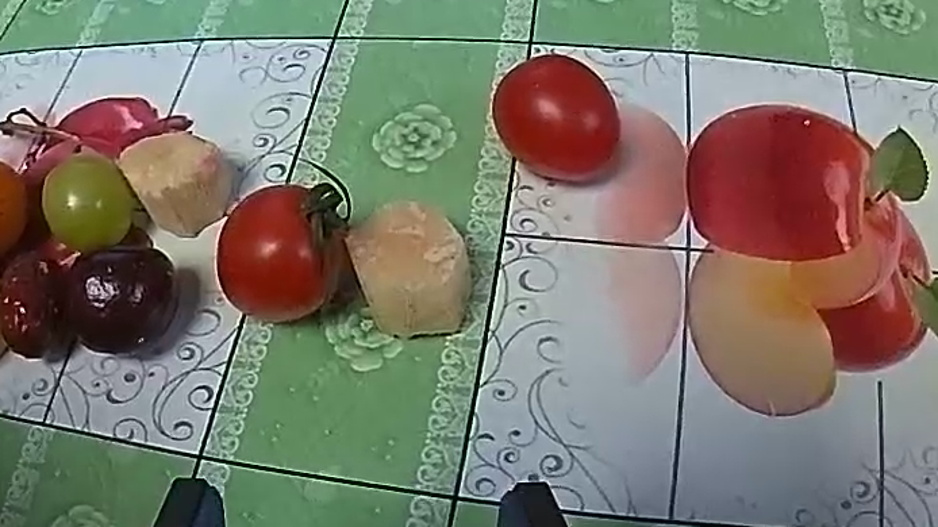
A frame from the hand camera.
Question: If the tomato @ [553, 111] and the green grape @ [88, 203] were accidentally swapped, on which side of the tomato @ [553, 111] would the green grape @ [88, 203] then be, left or right?
Answer: right

Question: If the photo were rotated 90 degrees clockwise, would the tomato @ [553, 111] appear below or above the green grape @ [88, 203]?
Answer: below

